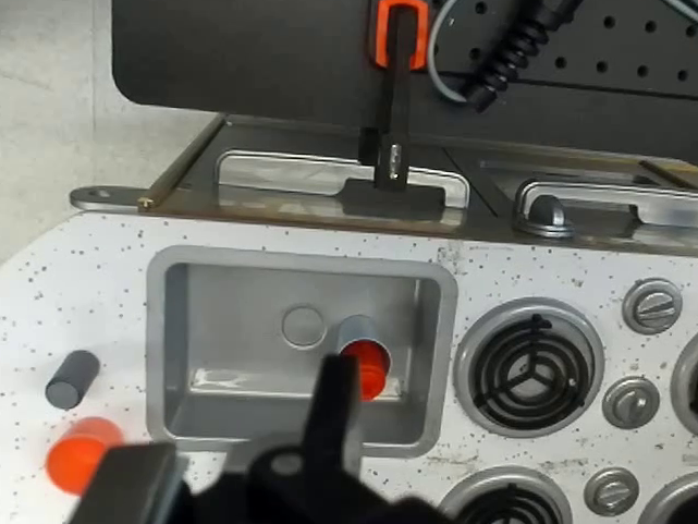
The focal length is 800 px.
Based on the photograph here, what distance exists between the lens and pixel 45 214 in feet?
3.949

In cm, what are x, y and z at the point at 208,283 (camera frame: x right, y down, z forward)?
(-12.1, 1.9, 71.8)

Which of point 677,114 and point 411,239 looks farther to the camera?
point 411,239

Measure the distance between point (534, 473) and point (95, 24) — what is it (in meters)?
0.825

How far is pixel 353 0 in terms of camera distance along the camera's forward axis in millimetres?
526

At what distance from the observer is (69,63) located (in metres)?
1.142

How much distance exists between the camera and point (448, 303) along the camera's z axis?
679mm

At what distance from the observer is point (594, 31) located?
1.742ft

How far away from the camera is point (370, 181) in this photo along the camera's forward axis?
752 millimetres

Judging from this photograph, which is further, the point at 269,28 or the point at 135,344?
the point at 135,344

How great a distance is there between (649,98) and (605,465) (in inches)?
14.21

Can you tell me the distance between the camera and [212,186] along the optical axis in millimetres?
740

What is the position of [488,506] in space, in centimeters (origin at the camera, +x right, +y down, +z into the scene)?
(13.2, 23.2, 74.1)

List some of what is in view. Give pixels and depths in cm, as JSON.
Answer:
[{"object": "salt shaker", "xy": [73, 379], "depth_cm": 62.8}, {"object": "burner", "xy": [529, 367], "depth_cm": 69.6}]

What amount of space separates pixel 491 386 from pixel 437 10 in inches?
13.14

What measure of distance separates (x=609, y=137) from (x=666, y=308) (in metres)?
0.202

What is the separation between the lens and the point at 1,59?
114.1cm

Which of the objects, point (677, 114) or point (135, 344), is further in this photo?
point (135, 344)
